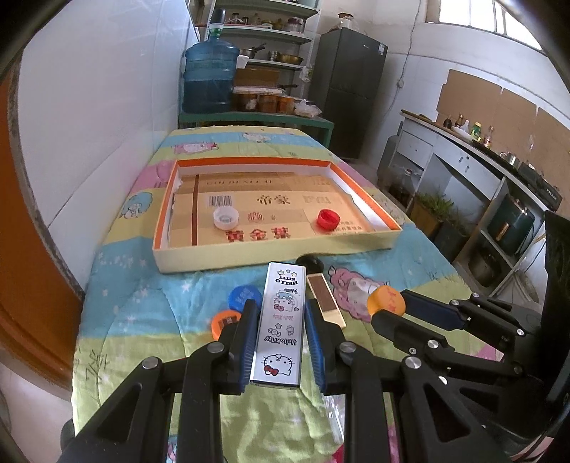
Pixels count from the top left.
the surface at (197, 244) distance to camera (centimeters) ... 23.0
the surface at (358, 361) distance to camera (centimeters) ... 7.0
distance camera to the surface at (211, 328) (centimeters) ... 15.7
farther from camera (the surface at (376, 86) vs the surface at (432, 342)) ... surface at (376, 86)
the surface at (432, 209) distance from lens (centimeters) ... 115.8
